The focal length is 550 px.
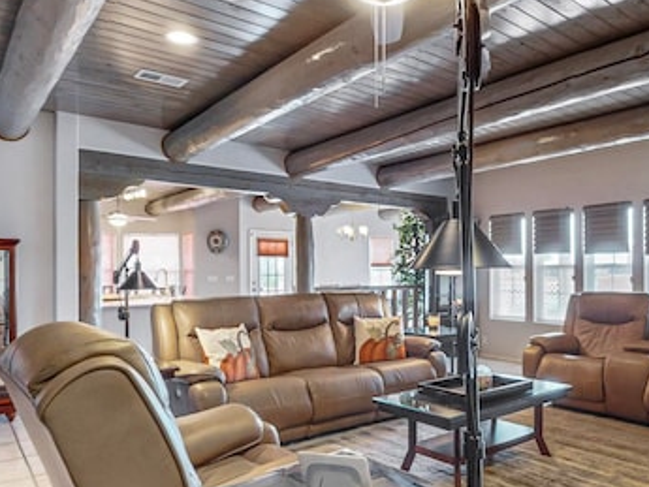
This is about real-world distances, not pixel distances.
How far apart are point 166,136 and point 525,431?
422 cm

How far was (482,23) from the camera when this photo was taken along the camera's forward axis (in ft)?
4.05

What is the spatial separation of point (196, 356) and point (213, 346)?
0.14 metres

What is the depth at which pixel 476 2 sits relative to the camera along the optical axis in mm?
1185

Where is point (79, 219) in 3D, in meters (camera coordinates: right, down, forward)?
(-2.19, -0.21, 5.23)

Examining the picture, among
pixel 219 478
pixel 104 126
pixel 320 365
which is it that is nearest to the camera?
pixel 219 478

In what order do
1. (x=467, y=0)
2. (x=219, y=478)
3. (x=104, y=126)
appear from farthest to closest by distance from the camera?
(x=104, y=126)
(x=219, y=478)
(x=467, y=0)

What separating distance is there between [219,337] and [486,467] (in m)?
1.97

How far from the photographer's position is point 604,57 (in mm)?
3484

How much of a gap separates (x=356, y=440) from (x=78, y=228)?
10.4ft

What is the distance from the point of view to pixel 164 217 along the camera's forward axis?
11.3 m

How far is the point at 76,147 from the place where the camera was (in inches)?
205

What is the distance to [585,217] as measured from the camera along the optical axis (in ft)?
20.6

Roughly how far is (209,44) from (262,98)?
52 centimetres

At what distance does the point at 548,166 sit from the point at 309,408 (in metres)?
4.60

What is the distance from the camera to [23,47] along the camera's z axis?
3245mm

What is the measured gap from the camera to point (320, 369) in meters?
4.24

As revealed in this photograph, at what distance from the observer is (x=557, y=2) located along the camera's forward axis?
303 centimetres

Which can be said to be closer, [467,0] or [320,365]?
[467,0]

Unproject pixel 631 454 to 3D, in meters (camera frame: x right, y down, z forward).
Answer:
(2.00, 1.38, 3.38)

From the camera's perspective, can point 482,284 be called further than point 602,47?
Yes

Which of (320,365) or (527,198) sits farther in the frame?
(527,198)

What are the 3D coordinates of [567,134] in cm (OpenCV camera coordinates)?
(235, -104, 521)
